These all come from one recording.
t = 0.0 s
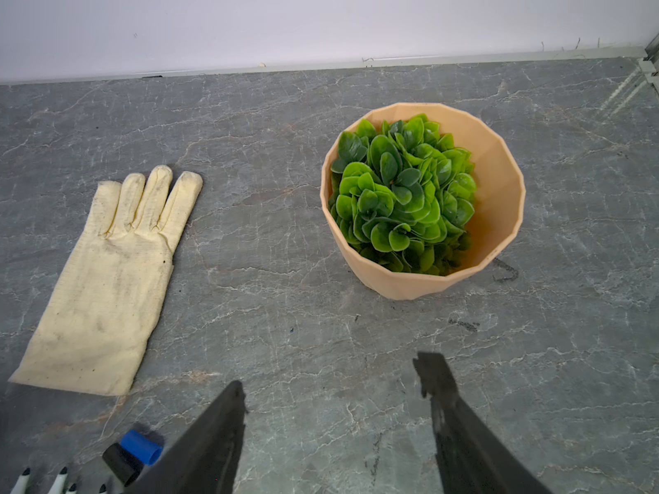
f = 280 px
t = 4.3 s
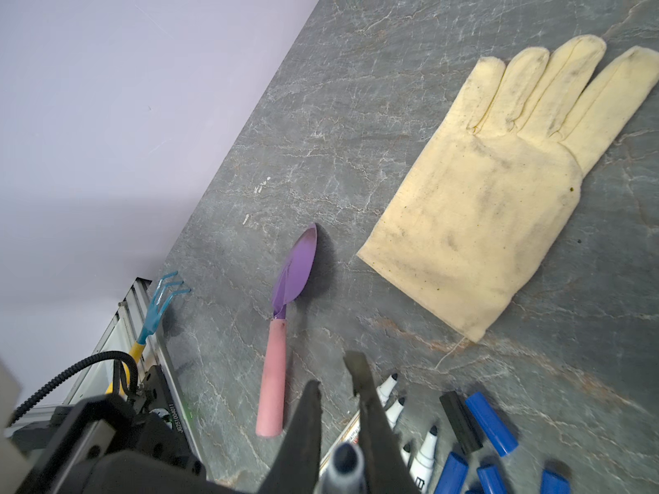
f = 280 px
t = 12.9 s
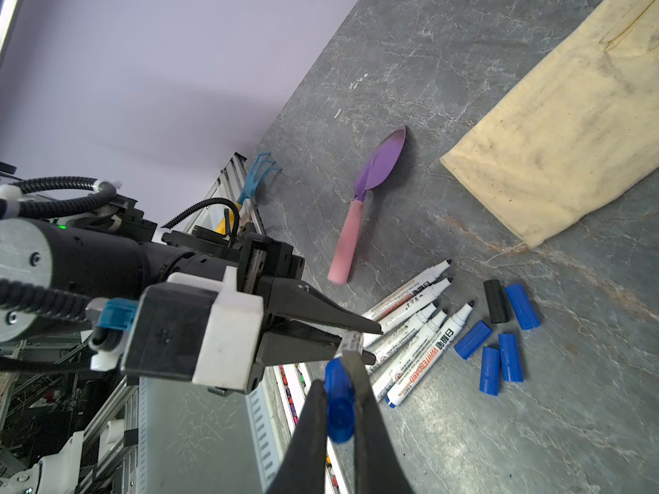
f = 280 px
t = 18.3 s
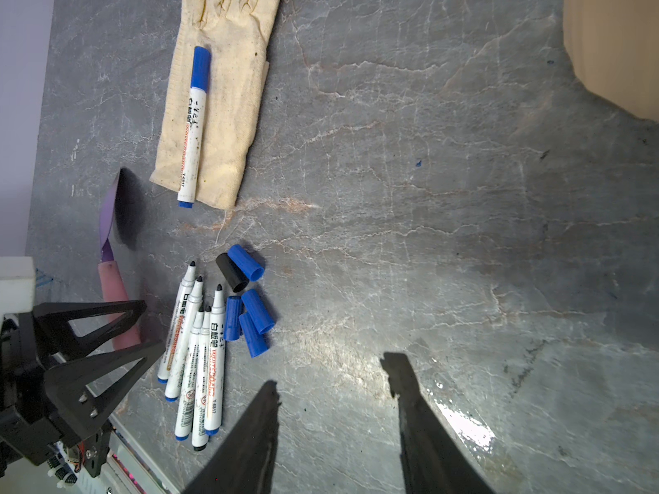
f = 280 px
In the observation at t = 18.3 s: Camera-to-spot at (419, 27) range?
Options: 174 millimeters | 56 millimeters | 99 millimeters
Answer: 174 millimeters
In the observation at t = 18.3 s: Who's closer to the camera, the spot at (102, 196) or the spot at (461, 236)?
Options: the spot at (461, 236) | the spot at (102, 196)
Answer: the spot at (461, 236)
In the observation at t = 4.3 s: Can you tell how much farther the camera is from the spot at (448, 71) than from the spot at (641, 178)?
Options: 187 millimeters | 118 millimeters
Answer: 118 millimeters
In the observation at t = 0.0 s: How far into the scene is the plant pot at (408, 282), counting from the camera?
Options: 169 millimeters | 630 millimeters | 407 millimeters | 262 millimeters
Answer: 169 millimeters
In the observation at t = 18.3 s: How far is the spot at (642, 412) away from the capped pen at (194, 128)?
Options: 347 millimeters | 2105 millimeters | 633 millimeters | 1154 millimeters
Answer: 347 millimeters
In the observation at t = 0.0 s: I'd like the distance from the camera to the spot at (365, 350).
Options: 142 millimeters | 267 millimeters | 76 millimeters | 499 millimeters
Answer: 267 millimeters
